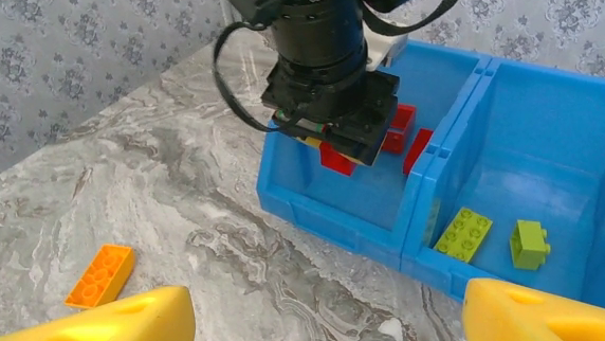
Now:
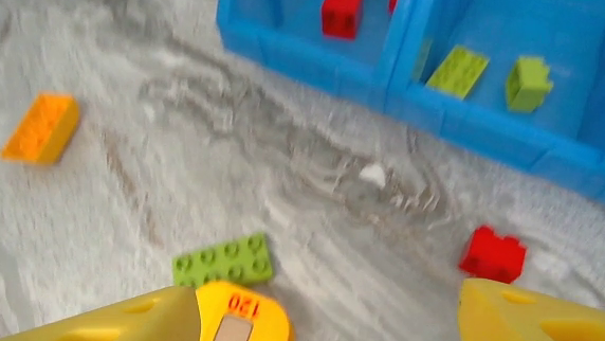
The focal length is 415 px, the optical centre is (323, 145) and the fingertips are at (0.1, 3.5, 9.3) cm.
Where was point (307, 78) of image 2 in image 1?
[331, 235]
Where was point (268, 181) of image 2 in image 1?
[295, 333]
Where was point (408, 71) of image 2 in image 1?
[419, 239]
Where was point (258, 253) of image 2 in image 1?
out of view
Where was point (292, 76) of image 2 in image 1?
[318, 232]
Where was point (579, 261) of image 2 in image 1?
out of view
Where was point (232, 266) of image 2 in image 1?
out of view
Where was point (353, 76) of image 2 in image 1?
[372, 240]
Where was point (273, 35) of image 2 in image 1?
[303, 199]
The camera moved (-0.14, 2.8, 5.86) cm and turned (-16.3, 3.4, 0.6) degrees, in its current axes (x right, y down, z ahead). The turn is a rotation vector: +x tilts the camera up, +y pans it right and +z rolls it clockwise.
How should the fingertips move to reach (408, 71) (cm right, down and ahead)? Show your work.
In image 1: (419, 239)
Lens distortion: small
With the camera's turn undone = (419, 239) rotated by (16.3, -3.4, -0.6) degrees = (392, 118)
Disparity in y = 118 - 71 = 47 px
Pixels from centre = 118 - 145 = -27 px
Depth = (focal length × move down - pixels from centre × move ahead) / disparity = (415 × 2.8 - (-27) × 5.86) / 47 = (1162 - (-158.22)) / 47 = 1320.22 / 47 = 28.1 cm
Right of the camera = (x - centre x) × depth / focal length = (408 - 323) × 28.1 / 415 = 5.8 cm
Down from the camera = (y - centre y) × depth / focal length = (71 - 145) × 28.1 / 415 = -5.0 cm
Offset = (right, down, depth) - fingertips = (5.8, -5.0, 28.1) - (0.1, 3.5, 9.3) = (5.7, -8.5, 18.8) cm
If I closed now, would that point be between the fingertips? no
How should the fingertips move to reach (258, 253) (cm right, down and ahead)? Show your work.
In image 1: out of view, so can't triangulate
Estimated depth ≈ 27.6 cm
Right of the camera = (x - centre x) × depth / focal length = (258 - 323) × 27.6 / 415 = -4.3 cm
Down from the camera = (y - centre y) × depth / focal length = (253 - 145) × 27.6 / 415 = 7.2 cm
Offset = (right, down, depth) - fingertips = (-4.3, 7.2, 27.6) - (0.1, 3.5, 9.3) = (-4.4, 3.7, 18.3) cm
If I closed now, would that point be between the fingertips? no
